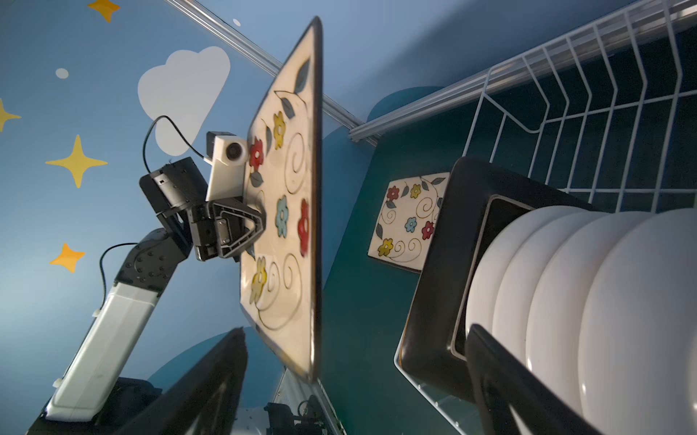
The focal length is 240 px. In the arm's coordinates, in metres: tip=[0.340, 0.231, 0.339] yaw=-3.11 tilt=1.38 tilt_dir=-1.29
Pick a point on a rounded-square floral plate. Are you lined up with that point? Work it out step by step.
Rounded-square floral plate: pixel (287, 226)
Spot straight below the gripper: (613, 409)
Offset right in the image: about -0.070 m
Offset up in the image: about 0.095 m
Image right, in the arm's axes = (cos(yaw), sin(yaw)) = (cos(-3.11), sin(-3.11)) = (-1.000, -0.032)
Image up, in the arm's axes = (-sin(yaw), cos(yaw)) = (0.032, -1.000)
Move = offset right * image right + offset up * image up = -0.070 * (-1.000, -0.032) + 0.095 * (0.032, -1.000) = (0.073, -0.093) m
New position = tip + move = (0.340, 0.231) + (0.073, -0.093) = (0.413, 0.138) m
Distance to move = sqrt(0.073^2 + (-0.093)^2) = 0.118 m
Lined up (within 0.02 m)? 0.118 >= 0.02, so no
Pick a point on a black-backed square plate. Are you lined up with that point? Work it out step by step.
Black-backed square plate: pixel (445, 264)
Spot straight below the gripper: (613, 409)
Offset right in the image: about -0.017 m
Offset up in the image: about 0.086 m
Image right, in the arm's axes = (cos(yaw), sin(yaw)) = (cos(-3.11), sin(-3.11)) = (-1.000, -0.032)
Image up, in the arm's axes = (-sin(yaw), cos(yaw)) = (0.032, -1.000)
Move = offset right * image right + offset up * image up = -0.017 * (-1.000, -0.032) + 0.086 * (0.032, -1.000) = (0.020, -0.085) m
New position = tip + move = (0.340, 0.231) + (0.020, -0.085) = (0.360, 0.146) m
Distance to move = sqrt(0.020^2 + (-0.085)^2) = 0.087 m
Lined up (within 0.02 m)? 0.087 >= 0.02, so no
